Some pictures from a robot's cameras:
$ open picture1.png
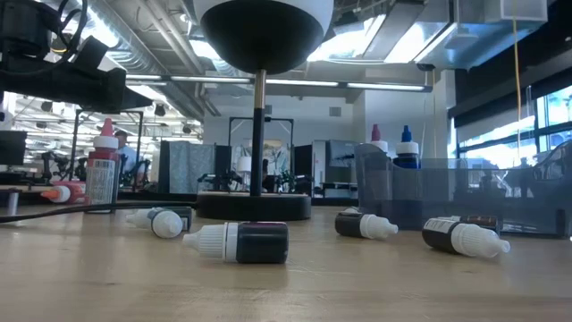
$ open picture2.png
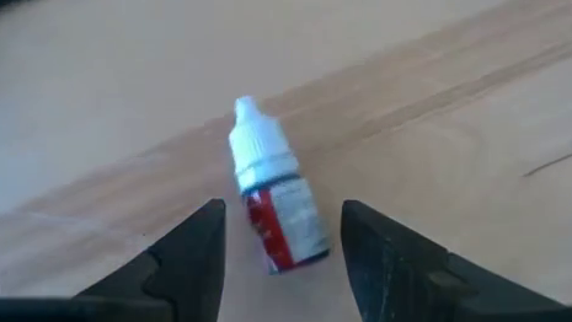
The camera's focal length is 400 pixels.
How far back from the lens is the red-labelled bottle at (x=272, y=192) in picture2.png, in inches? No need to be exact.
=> About 4in
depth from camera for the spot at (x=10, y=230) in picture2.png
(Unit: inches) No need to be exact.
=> About 5in
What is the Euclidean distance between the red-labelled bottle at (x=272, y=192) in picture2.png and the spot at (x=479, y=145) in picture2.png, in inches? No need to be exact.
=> About 3in
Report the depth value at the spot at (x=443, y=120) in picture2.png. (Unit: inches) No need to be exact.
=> About 5in
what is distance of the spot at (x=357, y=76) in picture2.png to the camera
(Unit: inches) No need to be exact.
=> About 5in
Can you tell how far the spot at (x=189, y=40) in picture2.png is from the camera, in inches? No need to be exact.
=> About 5in
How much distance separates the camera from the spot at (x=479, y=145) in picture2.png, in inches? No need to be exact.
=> About 5in
